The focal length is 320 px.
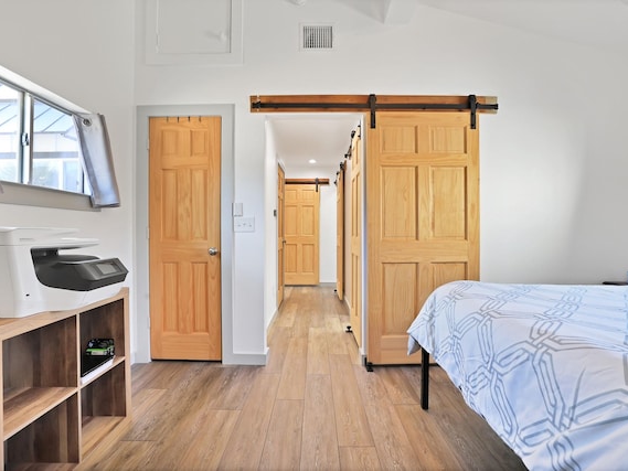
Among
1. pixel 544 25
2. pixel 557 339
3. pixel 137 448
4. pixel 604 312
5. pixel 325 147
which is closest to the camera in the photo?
pixel 557 339

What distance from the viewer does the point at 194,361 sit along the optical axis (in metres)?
2.62

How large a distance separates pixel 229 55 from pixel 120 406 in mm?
2560

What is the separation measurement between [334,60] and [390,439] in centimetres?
264

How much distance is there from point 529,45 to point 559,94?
46 cm

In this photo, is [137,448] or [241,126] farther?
[241,126]

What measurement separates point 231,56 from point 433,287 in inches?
97.3

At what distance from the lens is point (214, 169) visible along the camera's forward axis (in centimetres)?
259

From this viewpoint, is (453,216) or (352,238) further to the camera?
(352,238)

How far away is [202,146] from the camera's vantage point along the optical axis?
2.59 metres

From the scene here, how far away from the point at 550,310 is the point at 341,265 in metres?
3.90

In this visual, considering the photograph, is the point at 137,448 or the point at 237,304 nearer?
the point at 137,448

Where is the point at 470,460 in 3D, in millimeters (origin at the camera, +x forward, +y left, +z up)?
(1450, -717, -1030)

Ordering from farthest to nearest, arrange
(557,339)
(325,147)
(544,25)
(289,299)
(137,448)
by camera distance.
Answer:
1. (289,299)
2. (325,147)
3. (544,25)
4. (137,448)
5. (557,339)

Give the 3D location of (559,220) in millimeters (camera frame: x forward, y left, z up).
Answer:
(2589, -2002, 127)

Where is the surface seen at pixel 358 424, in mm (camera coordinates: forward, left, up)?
(1745, -244, -1040)

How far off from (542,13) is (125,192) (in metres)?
3.46

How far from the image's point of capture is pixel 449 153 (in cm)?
253

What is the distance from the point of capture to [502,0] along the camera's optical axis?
7.56 ft

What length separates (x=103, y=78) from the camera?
2.30 m

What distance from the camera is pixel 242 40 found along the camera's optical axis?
2.56 meters

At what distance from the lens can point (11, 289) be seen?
1.11 metres

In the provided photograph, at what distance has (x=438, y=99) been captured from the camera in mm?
2537
